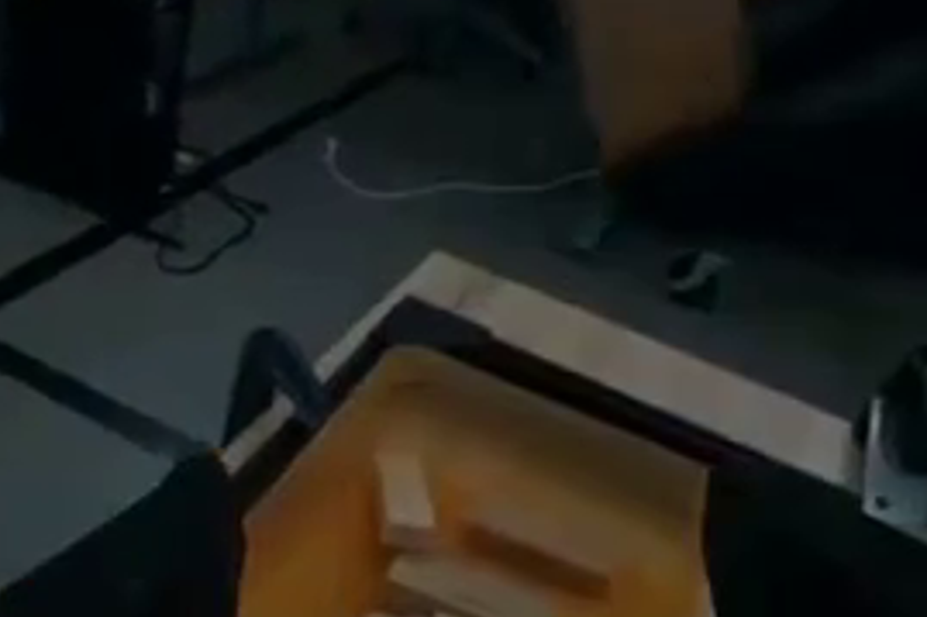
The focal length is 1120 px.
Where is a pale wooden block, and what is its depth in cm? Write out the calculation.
Pixel: (435, 587)
Edge pixels: (392, 576), (553, 613)
Apparent size = sqrt((553 - 392)^2 + (613 - 576)^2) = 165 px
Real size: about 7.7 cm
Depth = focal length * real size / apparent size = 1120 * 7.7 / 165 = 52.3 cm
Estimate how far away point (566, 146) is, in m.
3.282
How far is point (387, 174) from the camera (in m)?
2.860
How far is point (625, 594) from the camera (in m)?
0.563
